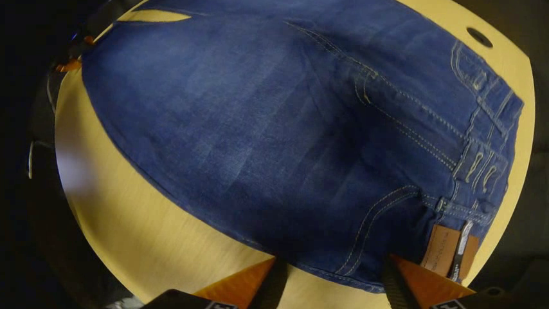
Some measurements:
pixel of the waistband: (485, 150)
